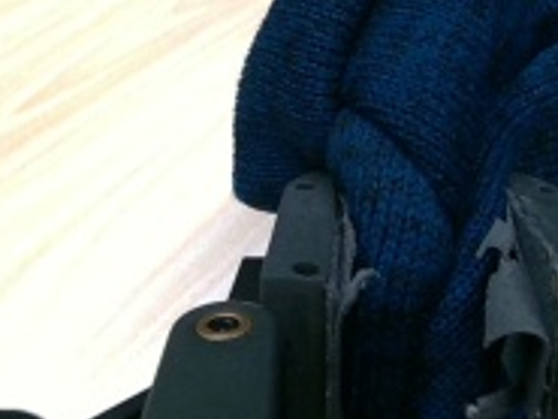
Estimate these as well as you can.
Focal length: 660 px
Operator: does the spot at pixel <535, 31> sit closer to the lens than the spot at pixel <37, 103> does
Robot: yes
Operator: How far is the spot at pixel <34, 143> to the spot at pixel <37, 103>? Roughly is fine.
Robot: The distance is about 0.02 m.
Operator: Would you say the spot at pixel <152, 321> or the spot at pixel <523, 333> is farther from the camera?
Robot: I'd go with the spot at pixel <152, 321>.
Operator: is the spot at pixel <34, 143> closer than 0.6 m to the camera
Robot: yes
